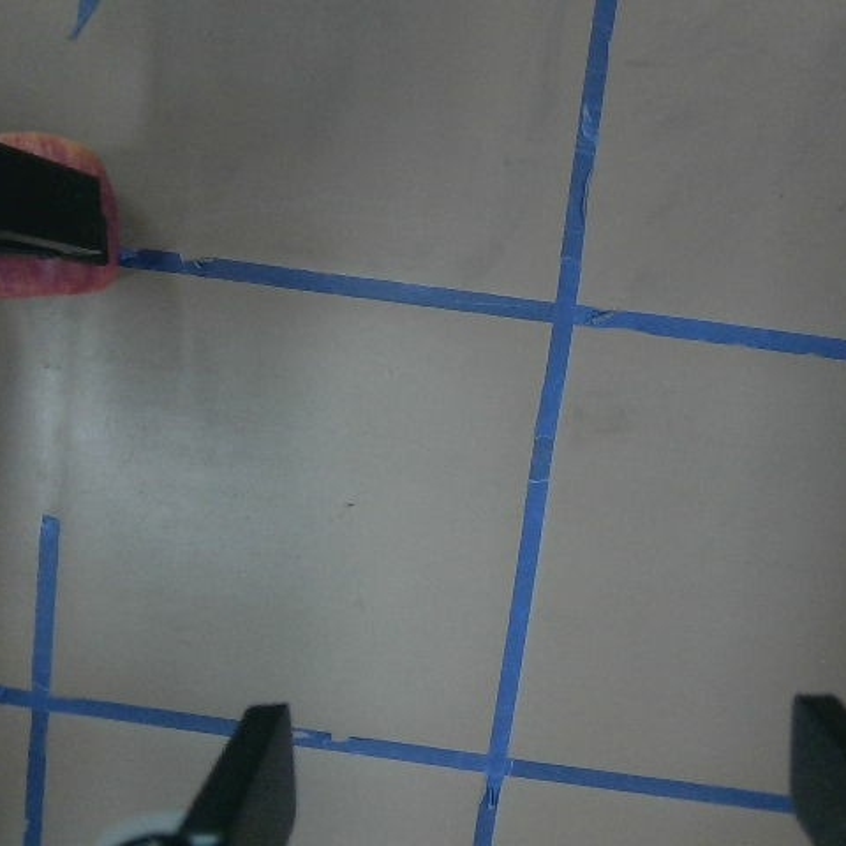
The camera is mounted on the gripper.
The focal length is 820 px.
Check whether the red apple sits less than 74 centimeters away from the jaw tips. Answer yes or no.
Yes.
